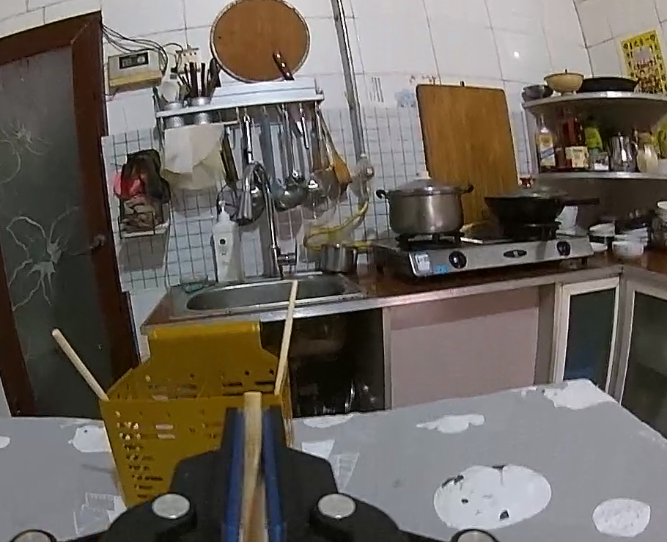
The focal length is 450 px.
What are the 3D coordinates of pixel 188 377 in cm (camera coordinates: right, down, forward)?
(-13.2, 9.8, 39.1)

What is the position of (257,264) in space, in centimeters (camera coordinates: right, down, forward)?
(-27.2, -2.4, 161.6)

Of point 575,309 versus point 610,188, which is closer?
point 575,309

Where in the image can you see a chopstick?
[253,538]

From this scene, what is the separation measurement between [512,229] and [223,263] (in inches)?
40.33

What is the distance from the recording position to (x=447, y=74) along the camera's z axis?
1718mm

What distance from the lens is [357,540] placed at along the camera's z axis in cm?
6.4

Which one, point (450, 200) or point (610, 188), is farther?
point (610, 188)

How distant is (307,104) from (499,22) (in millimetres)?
1045

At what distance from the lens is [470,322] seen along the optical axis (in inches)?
50.28

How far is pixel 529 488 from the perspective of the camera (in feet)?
1.17

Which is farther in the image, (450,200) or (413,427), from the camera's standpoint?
(450,200)

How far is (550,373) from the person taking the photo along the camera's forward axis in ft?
4.36

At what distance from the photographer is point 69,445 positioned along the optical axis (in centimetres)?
45.1

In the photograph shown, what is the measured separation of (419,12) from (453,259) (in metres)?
1.13

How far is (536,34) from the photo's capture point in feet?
5.89

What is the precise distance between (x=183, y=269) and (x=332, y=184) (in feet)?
2.04

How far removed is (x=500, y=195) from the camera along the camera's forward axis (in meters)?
1.48
